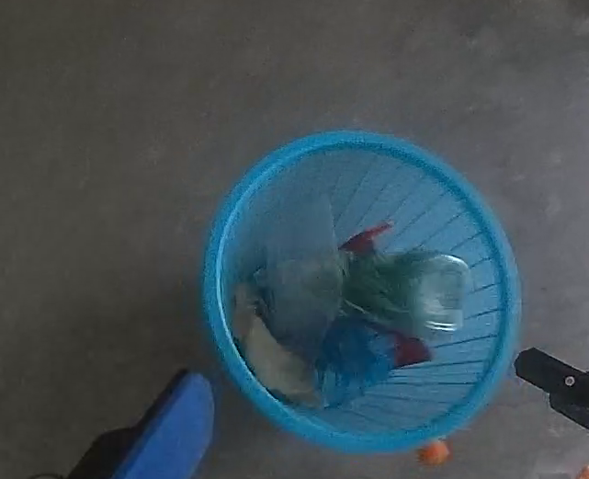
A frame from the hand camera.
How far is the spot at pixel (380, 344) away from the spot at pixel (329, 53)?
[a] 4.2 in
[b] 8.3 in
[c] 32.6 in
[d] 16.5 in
[d] 16.5 in
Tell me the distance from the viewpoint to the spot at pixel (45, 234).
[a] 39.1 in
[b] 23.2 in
[b] 23.2 in
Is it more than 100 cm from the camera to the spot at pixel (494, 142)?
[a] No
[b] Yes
[a] No
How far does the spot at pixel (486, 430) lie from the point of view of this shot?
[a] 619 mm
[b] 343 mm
[a] 619 mm
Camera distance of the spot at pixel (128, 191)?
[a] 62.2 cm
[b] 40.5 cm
[a] 62.2 cm
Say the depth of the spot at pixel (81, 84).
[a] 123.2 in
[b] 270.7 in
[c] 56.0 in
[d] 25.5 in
[d] 25.5 in
